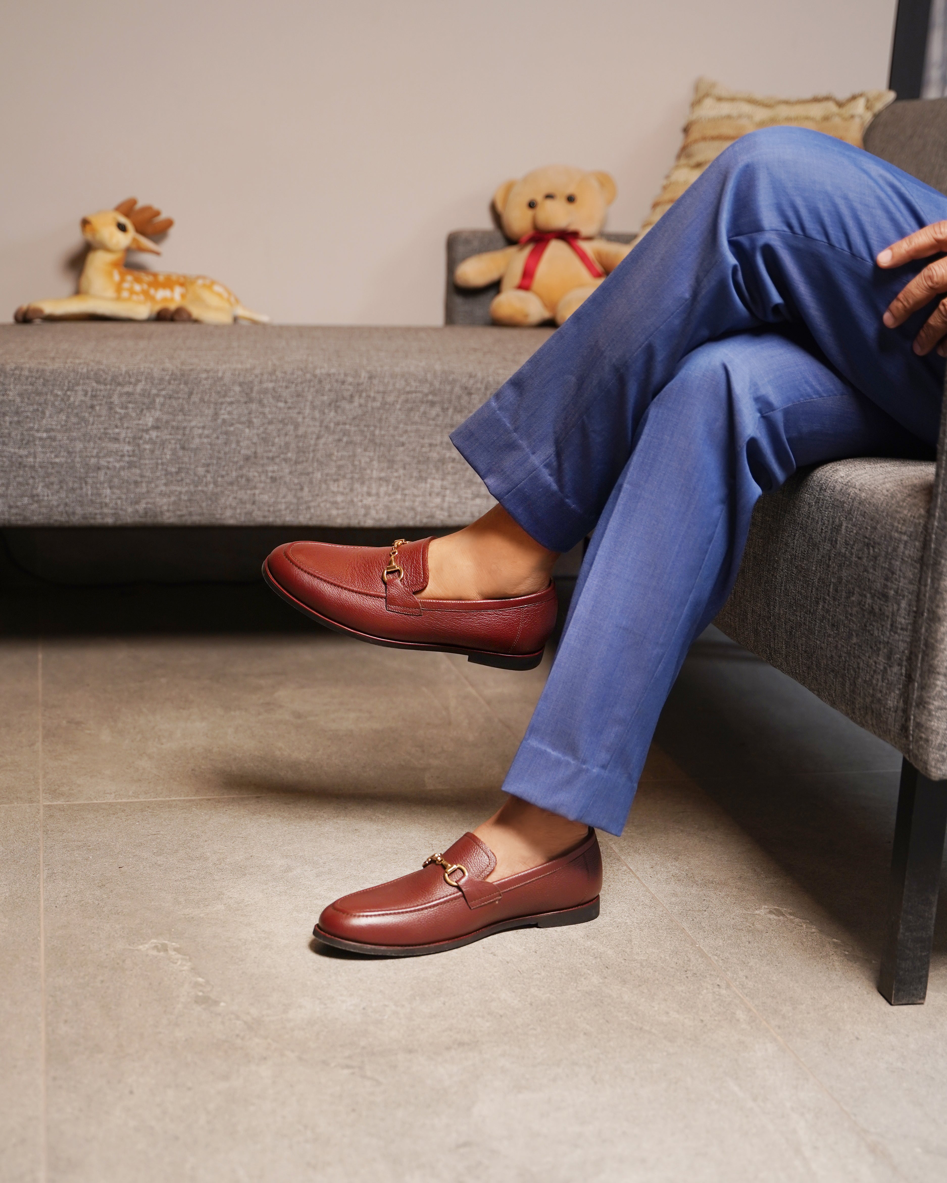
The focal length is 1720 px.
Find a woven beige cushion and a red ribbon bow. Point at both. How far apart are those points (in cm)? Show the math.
Woven beige cushion: pixel (751, 116), depth ≈ 253.9 cm
Red ribbon bow: pixel (541, 251), depth ≈ 247.0 cm
Offset in the image plane ≈ 37.9 cm
Depth offset = 253.9 − 247.0 = 6.9 cm
Total distance = √(offset in the image plane² + depth offset²) = √(37.9² + 6.9²) = 38.5 cm
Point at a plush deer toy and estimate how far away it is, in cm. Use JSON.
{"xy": [136, 285], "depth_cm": 239.7}
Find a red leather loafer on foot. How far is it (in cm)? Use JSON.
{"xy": [400, 612], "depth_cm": 162.3}
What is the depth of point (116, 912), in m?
1.567
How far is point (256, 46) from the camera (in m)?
2.471
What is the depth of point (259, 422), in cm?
194.2
